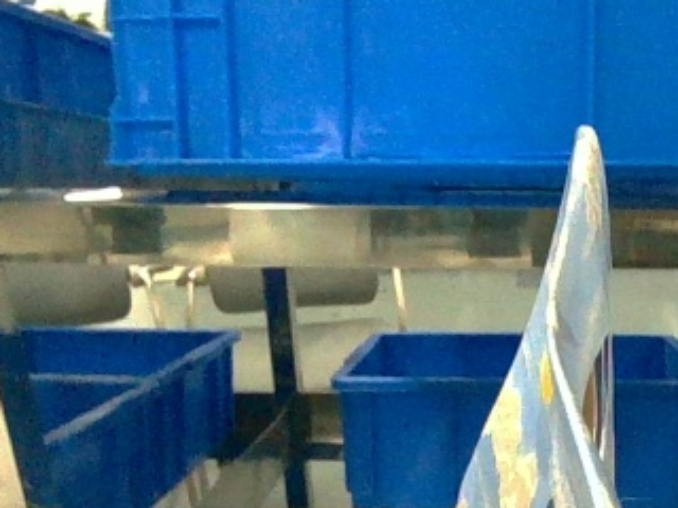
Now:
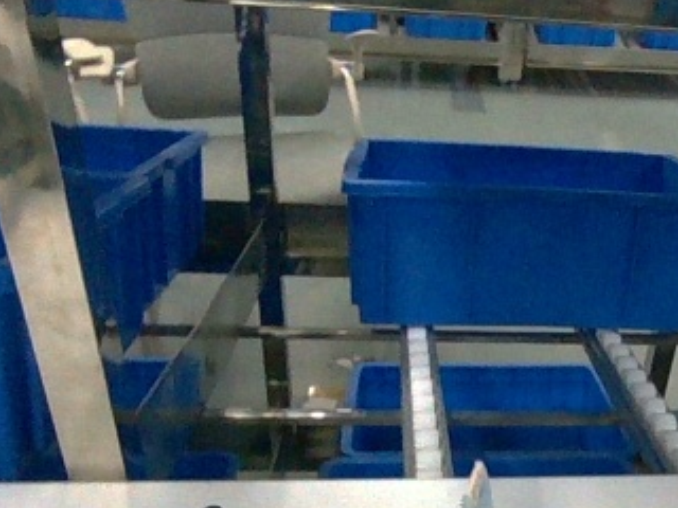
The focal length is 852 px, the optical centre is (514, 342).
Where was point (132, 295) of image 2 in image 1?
[139, 485]
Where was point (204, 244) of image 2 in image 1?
[236, 432]
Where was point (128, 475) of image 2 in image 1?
out of view
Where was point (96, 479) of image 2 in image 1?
out of view
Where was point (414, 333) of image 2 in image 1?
out of view
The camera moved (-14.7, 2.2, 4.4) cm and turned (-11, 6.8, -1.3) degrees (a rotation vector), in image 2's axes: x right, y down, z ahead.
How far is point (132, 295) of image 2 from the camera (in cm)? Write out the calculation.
In image 1: (139, 485)
Lens distortion: small
Corrected for the turn = (139, 485) rotated by (11, -6.8, 1.3) degrees = (15, 314)
Shift in x = 15 − 132 = -117 px
Pixels from centre = 15 − 514 = -499 px
Depth = (focal length × move right − pixels from centre × move ahead) / shift = (852 × (-14.7) − (-499) × 4.4) / (-117) = (-12524.4 − (-2195.6)) / (-117) = -10328.8 / (-117) = 88.3 cm
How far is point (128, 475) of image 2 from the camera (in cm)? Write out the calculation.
In image 1: out of view, so can't triangulate
Depth by eye ≈ 56.4 cm
